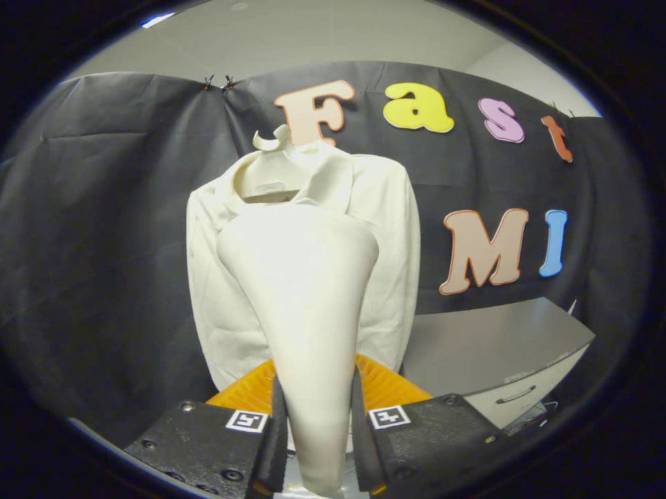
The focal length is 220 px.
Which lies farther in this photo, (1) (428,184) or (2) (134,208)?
(1) (428,184)

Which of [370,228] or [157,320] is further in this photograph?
[157,320]

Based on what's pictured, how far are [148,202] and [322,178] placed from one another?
48.5 cm

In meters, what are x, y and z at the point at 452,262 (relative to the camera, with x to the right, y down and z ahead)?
(0.380, 0.044, 0.636)

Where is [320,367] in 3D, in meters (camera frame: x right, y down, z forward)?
(-0.005, 0.063, 0.090)

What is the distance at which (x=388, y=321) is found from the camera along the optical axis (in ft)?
1.015

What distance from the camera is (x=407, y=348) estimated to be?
0.430m

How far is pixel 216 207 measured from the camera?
32.1 centimetres

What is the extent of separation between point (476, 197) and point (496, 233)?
15.0 cm

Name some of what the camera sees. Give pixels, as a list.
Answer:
- pale hanger (270, 163)
- drawer handle (515, 396)

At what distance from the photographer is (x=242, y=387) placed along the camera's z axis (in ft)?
0.280

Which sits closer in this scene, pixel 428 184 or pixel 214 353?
pixel 214 353

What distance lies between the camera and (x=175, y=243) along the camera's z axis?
497 mm

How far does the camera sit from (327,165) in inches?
11.71

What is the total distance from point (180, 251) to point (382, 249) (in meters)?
0.528

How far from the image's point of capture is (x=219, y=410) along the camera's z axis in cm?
5.6

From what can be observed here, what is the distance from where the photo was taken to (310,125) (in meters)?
0.614

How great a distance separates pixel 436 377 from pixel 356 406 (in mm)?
362
